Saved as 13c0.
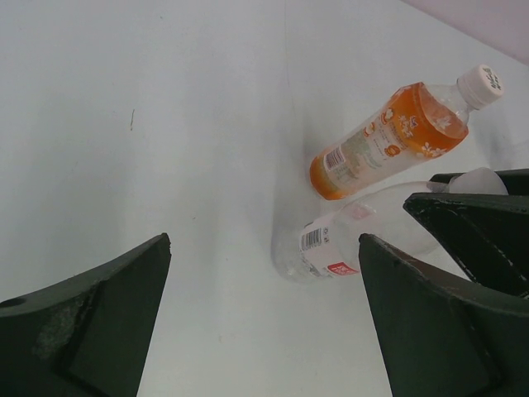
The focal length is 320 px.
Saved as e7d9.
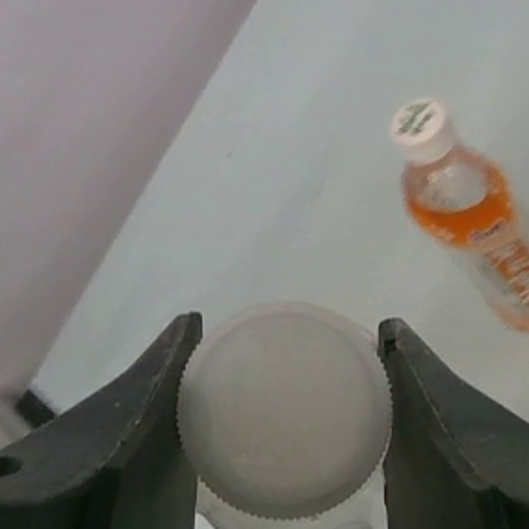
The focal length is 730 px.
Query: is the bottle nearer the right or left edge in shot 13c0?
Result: right
